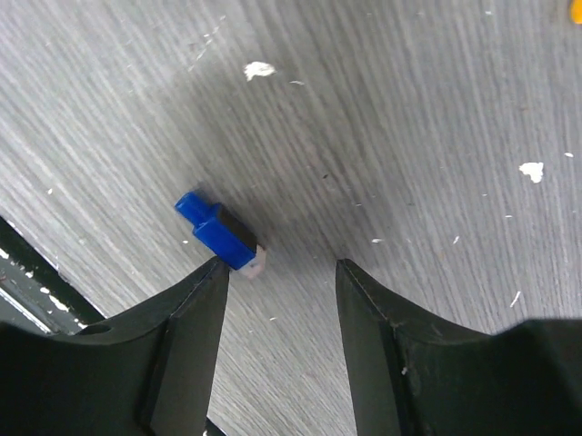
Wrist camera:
> What distance is the blue cap @ x=221, y=236 from the camera at in m?
around 0.131 m
> Estimate the distance between the camera and the spot at pixel x=278, y=107. Measure in m.
around 0.119 m
> Depth estimate for the spot at pixel x=273, y=107, please. Measure in m.
around 0.119 m
> Depth comparison between the spot at pixel x=454, y=298 and the spot at pixel x=276, y=26: which is farther?
the spot at pixel x=454, y=298
> Given the spot at pixel x=542, y=284 and the spot at pixel x=358, y=166, return the one closer to the camera.
the spot at pixel x=358, y=166
> Give the 3D distance separating the blue cap @ x=221, y=236 and the spot at pixel x=358, y=166. Measure in m.
around 0.056 m
> Let me know the depth of the spot at pixel x=518, y=44. Measure in m.
around 0.110 m
